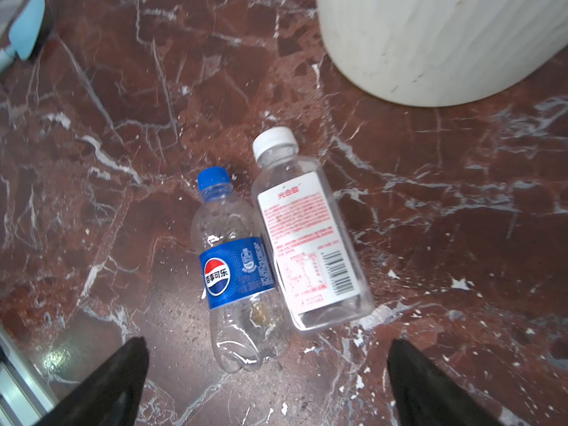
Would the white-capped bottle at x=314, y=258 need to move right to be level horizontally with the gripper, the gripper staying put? no
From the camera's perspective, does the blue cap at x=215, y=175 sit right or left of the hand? left
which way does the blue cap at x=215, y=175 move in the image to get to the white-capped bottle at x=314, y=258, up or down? down
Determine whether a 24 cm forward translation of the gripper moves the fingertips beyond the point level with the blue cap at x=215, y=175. yes
